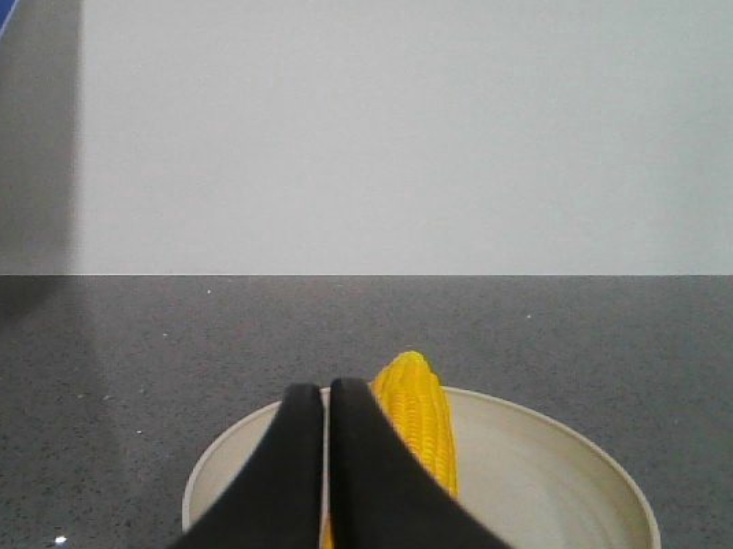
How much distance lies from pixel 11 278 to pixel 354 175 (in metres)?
0.341

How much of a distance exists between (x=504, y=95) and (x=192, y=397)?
1.327 feet

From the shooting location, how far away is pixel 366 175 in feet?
2.155

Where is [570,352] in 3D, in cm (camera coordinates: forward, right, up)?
(50.8, 14.8, -5.7)

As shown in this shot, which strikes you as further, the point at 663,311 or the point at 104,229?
the point at 104,229

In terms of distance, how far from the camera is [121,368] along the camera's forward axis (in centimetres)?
46.1

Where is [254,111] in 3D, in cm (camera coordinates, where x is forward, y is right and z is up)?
(63.0, -10.5, 15.3)

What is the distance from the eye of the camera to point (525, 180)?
670mm

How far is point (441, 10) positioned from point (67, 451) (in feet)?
1.558

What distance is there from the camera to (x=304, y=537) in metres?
0.066

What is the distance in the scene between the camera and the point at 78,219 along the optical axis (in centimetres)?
64.8

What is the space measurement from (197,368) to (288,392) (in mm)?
368

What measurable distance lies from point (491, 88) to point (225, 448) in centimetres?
44.7

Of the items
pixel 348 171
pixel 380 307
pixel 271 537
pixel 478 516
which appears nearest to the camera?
pixel 271 537

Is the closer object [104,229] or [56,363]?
[56,363]

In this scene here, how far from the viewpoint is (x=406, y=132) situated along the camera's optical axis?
2.120ft

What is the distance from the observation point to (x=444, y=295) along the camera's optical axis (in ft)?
1.967

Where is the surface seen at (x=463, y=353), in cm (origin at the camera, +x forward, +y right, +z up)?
(50.1, 7.0, -5.8)

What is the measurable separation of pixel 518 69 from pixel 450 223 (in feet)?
0.515

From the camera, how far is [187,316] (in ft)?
1.787

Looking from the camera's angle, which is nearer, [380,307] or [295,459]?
[295,459]

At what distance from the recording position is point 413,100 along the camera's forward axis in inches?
25.06

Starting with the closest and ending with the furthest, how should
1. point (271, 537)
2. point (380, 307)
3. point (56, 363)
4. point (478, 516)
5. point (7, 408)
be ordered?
point (271, 537), point (478, 516), point (7, 408), point (56, 363), point (380, 307)
